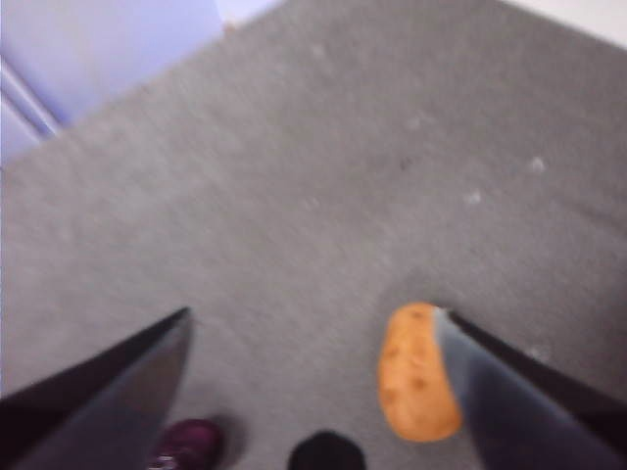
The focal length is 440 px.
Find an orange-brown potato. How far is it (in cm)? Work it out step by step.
Pixel: (416, 376)
Edge pixels: (398, 308), (427, 441)
Apparent size = sqrt((427 - 398)^2 + (441 - 308)^2) = 136 px
Actual size: about 8.6 cm
Distance from the camera = focal length * actual size / apparent size = 440 * 8.6 / 136 = 27.8 cm
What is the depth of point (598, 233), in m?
0.37
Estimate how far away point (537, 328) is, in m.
0.34
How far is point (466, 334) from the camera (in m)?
0.12
